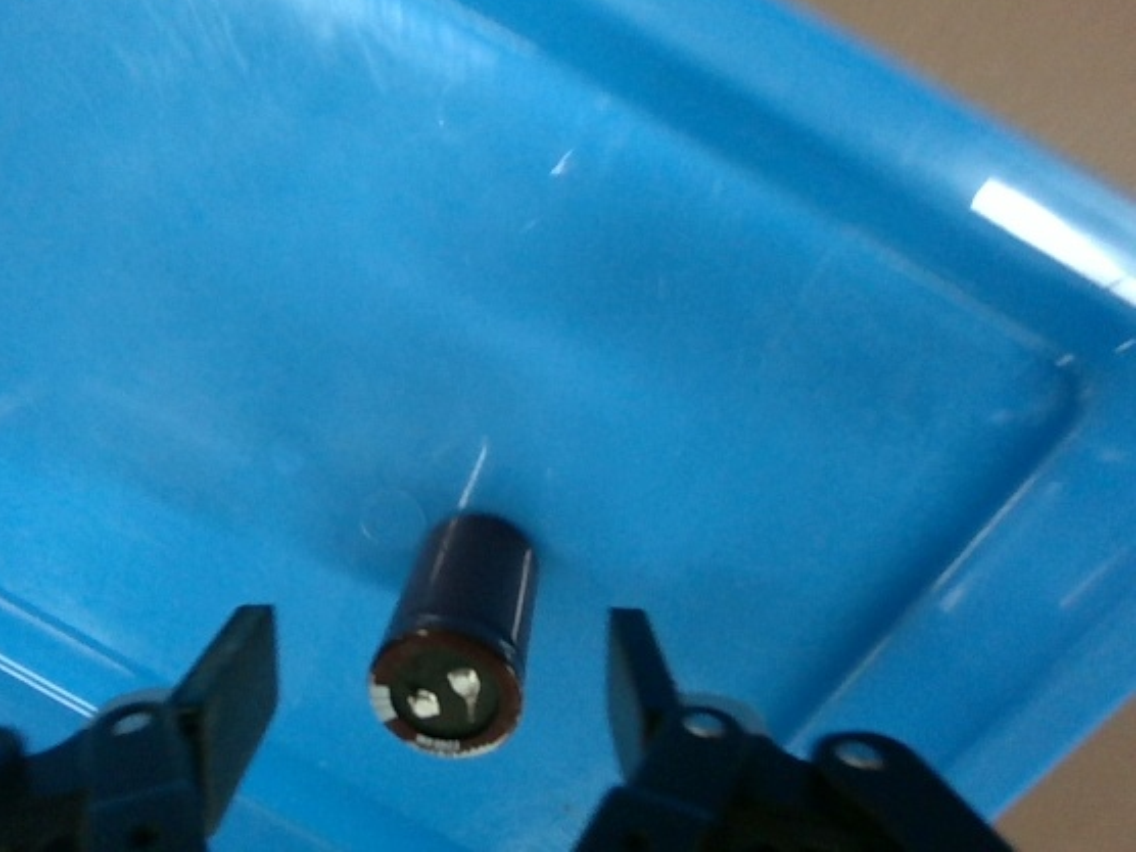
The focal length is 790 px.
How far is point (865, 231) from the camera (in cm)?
15.5
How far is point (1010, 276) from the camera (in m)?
0.146
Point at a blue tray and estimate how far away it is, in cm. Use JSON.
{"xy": [293, 217], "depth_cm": 17.3}
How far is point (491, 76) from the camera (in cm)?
15.7
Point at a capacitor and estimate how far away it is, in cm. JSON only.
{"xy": [448, 667], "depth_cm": 14.5}
